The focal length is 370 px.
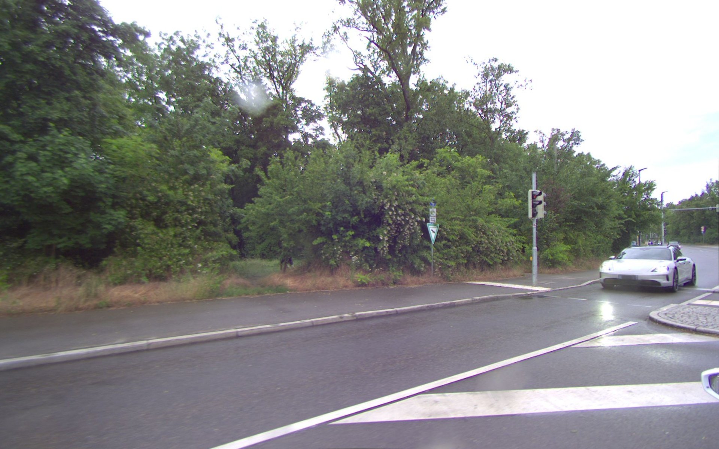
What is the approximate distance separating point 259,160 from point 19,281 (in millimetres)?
18154

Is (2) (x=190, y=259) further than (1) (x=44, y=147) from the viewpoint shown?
Yes

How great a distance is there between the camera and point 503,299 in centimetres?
933

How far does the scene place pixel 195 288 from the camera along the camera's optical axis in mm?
9644

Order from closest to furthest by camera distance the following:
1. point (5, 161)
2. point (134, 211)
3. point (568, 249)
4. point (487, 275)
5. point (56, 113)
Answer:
point (5, 161)
point (56, 113)
point (134, 211)
point (487, 275)
point (568, 249)

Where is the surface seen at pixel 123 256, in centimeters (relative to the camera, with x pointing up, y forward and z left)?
(-78, 1027, 664)

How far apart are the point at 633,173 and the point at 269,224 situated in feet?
116

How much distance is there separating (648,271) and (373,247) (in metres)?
8.57

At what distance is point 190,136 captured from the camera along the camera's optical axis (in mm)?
11916

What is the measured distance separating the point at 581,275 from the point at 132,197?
635 inches

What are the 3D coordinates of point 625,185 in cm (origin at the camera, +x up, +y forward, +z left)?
(360, 3308, -2366)

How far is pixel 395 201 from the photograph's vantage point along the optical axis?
11.9 meters

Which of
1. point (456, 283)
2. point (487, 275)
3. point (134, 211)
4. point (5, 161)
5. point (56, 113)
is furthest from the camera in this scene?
point (487, 275)

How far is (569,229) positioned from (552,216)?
9.58ft

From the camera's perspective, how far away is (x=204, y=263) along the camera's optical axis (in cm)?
1122

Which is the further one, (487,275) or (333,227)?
(487,275)

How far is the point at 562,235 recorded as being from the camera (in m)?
21.2

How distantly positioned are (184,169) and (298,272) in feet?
15.8

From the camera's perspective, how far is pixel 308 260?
1397cm

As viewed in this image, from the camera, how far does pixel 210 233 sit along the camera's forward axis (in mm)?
11874

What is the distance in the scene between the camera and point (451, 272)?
14.5 m

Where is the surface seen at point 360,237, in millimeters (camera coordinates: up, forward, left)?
(-324, 12234, 62)

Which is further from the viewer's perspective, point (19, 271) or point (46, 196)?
point (19, 271)
